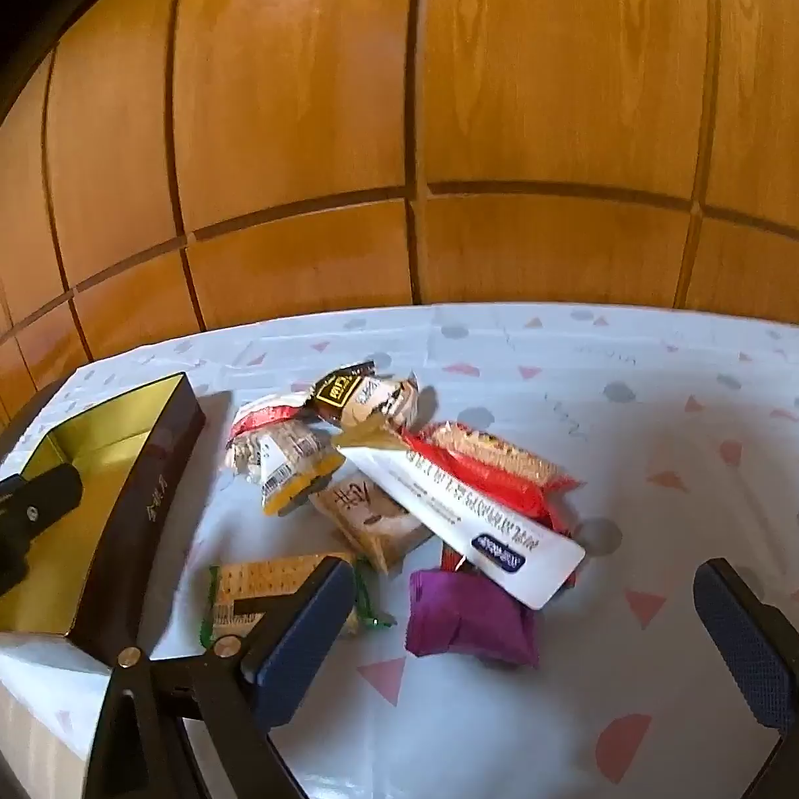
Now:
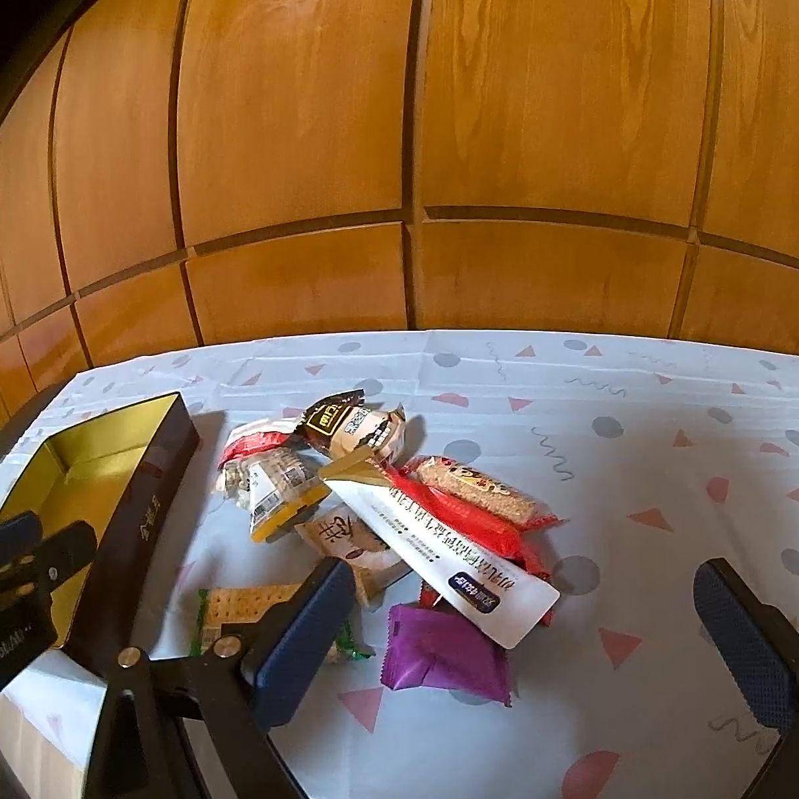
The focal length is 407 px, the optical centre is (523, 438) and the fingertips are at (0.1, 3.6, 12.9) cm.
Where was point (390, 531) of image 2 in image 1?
[409, 495]
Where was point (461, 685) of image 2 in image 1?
[488, 648]
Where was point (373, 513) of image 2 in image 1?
[390, 478]
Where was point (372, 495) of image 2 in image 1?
[389, 460]
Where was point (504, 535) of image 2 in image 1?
[525, 495]
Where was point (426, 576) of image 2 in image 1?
[448, 539]
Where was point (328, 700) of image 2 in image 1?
[347, 673]
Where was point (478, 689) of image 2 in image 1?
[506, 651]
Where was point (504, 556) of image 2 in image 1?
[528, 515]
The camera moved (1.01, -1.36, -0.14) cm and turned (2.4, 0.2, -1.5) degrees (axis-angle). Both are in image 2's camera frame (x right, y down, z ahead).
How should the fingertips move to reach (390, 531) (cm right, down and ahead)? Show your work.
Match in image 1: (409, 495)
Lens distortion: too large to triangulate
Depth ≈ 22.0 cm
Right of the camera ≈ -7.6 cm
Down from the camera ≈ 5.3 cm
From the fingertips = (right, down, depth) − fingertips = (-7.6, 5.3, 22.0) − (0.1, 3.6, 12.9) = (-7.7, 1.7, 9.1) cm
Between the fingers? no
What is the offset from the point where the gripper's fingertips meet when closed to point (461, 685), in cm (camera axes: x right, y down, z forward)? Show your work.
Match in image 1: (488, 648)
Lens distortion: too large to triangulate
Depth ≈ 16.5 cm
Right of the camera ≈ -2.9 cm
Down from the camera ≈ 11.7 cm
From the fingertips = (right, down, depth) − fingertips = (-2.9, 11.7, 16.5) − (0.1, 3.6, 12.9) = (-3.0, 8.1, 3.6) cm
Between the fingers? no
